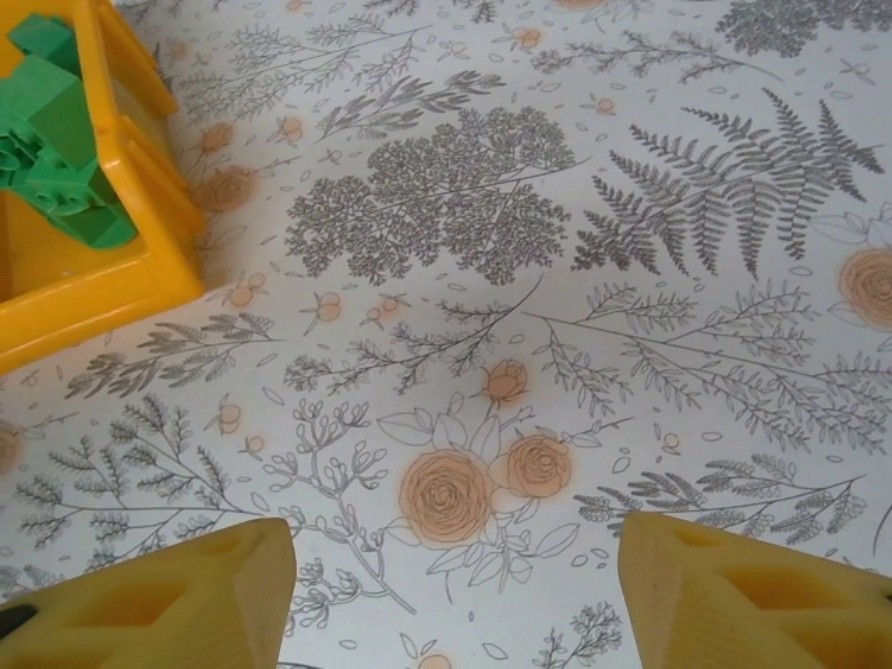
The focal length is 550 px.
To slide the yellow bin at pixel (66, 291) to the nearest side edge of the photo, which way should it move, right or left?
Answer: Left.
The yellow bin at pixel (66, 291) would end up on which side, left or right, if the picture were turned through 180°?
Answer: Right.
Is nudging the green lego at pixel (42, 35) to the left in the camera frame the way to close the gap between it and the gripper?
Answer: No.
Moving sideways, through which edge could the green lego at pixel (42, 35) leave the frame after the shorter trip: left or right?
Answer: Left.
